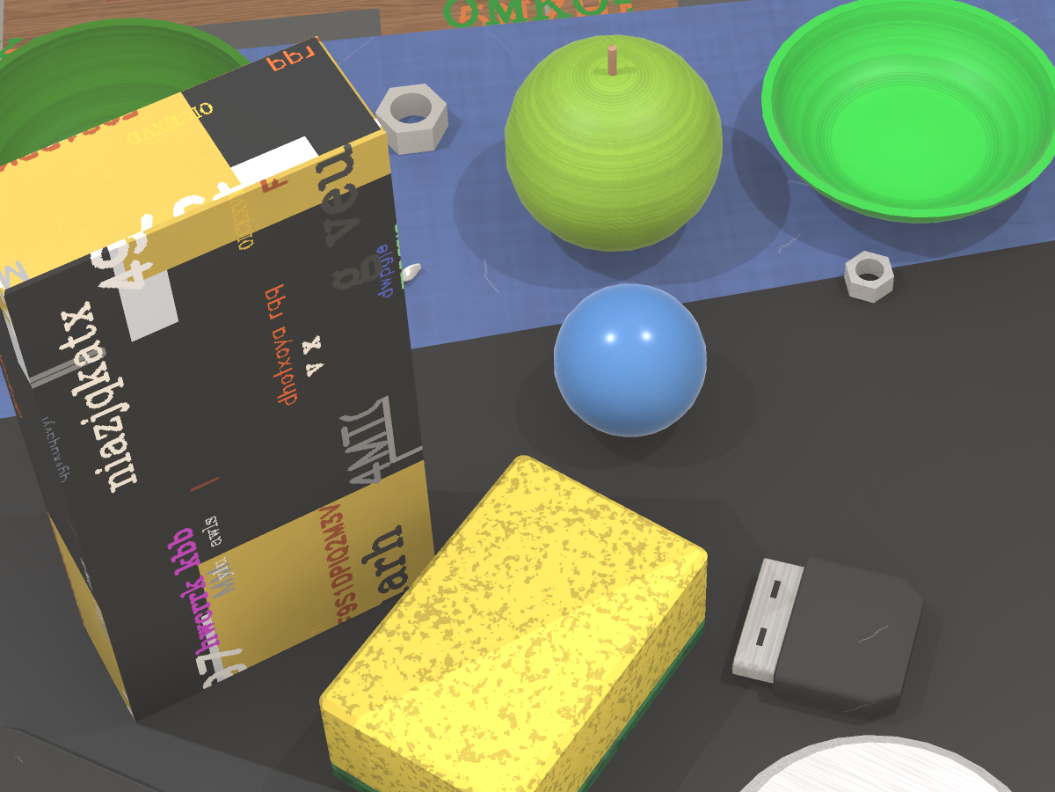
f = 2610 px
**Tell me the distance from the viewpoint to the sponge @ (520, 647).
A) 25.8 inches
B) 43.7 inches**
A) 25.8 inches

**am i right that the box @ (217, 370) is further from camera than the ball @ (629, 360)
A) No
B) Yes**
A) No

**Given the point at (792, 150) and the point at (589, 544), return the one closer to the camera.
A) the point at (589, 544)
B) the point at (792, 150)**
A) the point at (589, 544)

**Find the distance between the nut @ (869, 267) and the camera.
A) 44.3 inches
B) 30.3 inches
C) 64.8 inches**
B) 30.3 inches

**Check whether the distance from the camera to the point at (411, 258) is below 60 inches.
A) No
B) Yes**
B) Yes

